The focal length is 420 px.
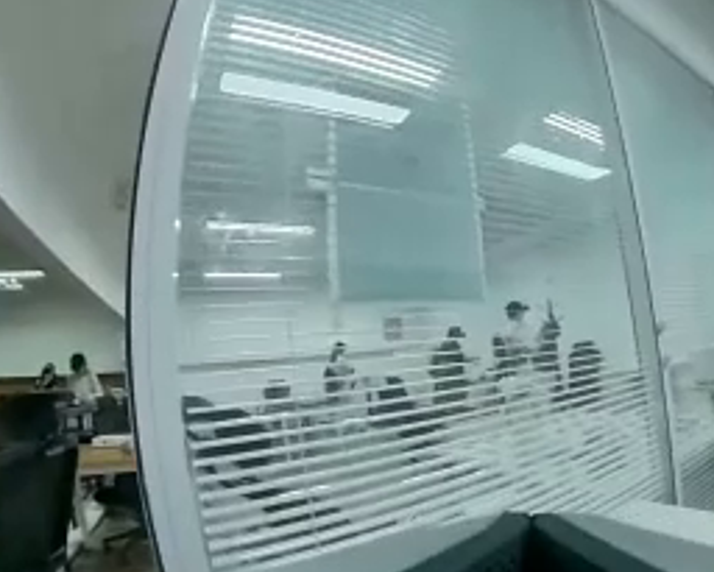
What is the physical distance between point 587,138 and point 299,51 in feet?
2.435

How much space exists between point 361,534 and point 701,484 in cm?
103.5

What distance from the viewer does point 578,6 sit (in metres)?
1.100

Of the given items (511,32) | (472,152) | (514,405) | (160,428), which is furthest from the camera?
(511,32)

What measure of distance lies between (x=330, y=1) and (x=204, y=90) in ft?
1.044

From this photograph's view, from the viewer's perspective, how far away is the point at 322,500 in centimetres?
62.1

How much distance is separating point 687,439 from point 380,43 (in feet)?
4.186

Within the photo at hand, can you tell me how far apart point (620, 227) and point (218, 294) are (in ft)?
3.123

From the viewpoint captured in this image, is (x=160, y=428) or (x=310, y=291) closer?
(x=160, y=428)

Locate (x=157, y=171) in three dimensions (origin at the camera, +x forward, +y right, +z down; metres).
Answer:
(0.617, -0.285, -0.157)

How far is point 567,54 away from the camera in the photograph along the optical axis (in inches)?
40.16

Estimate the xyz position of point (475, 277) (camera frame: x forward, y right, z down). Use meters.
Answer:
(0.798, 0.224, -0.018)

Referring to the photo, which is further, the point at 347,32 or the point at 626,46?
the point at 626,46

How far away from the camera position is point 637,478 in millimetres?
817

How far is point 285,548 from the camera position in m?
0.584

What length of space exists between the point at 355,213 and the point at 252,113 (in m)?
0.236

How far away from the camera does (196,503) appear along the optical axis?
0.560 metres

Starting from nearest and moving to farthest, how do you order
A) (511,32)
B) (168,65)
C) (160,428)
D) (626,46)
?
(160,428)
(168,65)
(511,32)
(626,46)

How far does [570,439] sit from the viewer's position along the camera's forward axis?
0.783m

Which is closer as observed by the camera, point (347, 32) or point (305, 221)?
point (305, 221)

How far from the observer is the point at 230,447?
60.1 cm

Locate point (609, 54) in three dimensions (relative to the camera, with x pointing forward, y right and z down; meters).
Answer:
(1.082, 0.730, -0.766)

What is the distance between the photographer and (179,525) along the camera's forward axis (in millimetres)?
529
